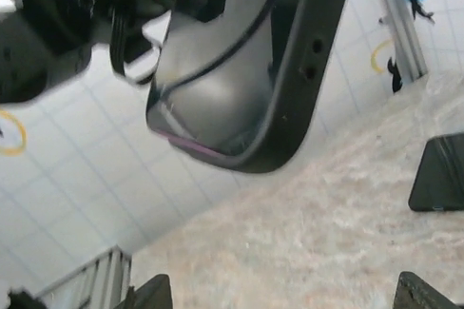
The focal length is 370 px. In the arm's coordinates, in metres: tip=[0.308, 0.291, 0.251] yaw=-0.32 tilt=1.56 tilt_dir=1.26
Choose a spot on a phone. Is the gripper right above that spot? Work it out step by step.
Phone: at (449, 166)
Spot straight below the gripper: (284, 293)
Error right in the image: about 0.128 m
Error up in the image: about 0.352 m
Image right, in the arm's axes = (cos(yaw), sin(yaw)) = (cos(-0.32), sin(-0.32)) = (0.949, -0.315)
Image up, in the arm's axes = (-sin(yaw), cos(yaw)) = (0.315, 0.949)
Move = error right * image right + error up * image up = 0.128 * (0.949, -0.315) + 0.352 * (0.315, 0.949) = (0.232, 0.294) m
Goal = tip + move = (0.308, 0.291) + (0.232, 0.294) = (0.540, 0.585) m
Distance to move = sqrt(0.232^2 + 0.294^2) = 0.375 m
Lined up (within 0.02 m)? 0.375 >= 0.02, so no
